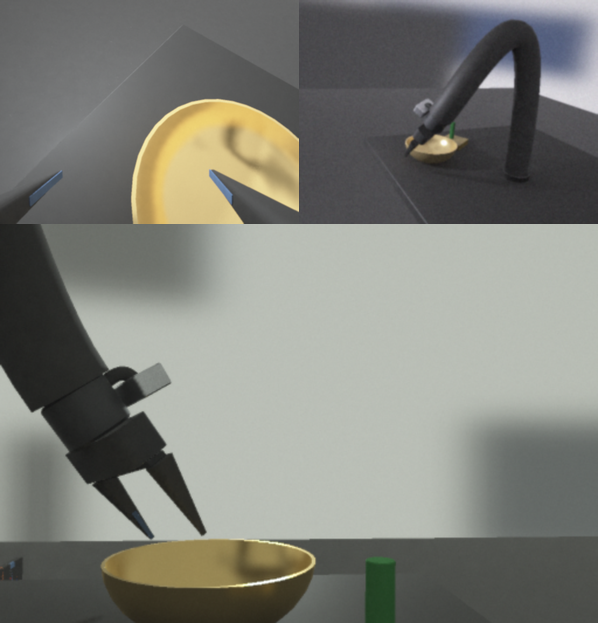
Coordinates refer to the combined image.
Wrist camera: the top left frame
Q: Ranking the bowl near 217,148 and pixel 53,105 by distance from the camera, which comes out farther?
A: Pixel 53,105.
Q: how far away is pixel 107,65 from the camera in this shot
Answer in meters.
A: I'd say 1.29 meters.
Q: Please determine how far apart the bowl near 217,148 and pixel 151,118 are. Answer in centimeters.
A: Best guess: 9 centimeters.
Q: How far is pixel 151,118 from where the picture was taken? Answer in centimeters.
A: Roughly 23 centimeters.
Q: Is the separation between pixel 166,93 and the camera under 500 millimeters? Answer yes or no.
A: Yes
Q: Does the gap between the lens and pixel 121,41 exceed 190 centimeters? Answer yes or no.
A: No
